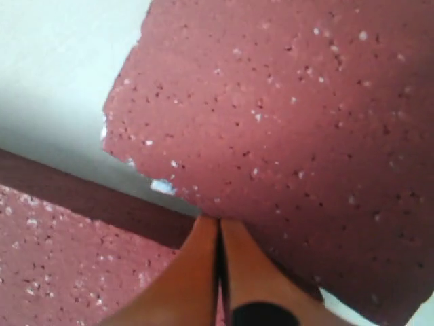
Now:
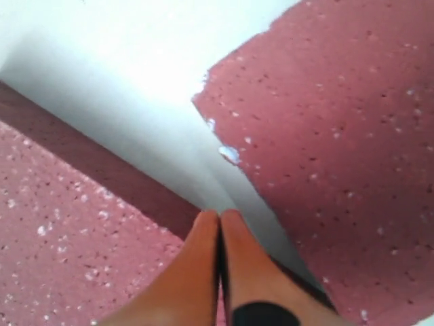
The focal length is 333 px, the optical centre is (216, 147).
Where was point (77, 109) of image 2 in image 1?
out of view
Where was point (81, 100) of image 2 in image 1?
out of view
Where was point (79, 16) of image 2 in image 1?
out of view
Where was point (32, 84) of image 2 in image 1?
out of view
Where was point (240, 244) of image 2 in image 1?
on the gripper
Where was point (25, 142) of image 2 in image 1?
out of view
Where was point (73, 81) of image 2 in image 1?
out of view
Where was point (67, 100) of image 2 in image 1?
out of view
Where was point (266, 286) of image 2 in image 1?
on the gripper
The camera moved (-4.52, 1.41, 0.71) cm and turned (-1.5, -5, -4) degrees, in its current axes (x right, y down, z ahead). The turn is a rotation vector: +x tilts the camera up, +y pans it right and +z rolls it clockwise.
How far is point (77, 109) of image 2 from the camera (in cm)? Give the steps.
In image 1: out of view, so can't triangulate
Depth by eye: about 19.5 cm
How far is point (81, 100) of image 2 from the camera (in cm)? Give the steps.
In image 1: out of view, so can't triangulate
Depth by eye: about 19.4 cm
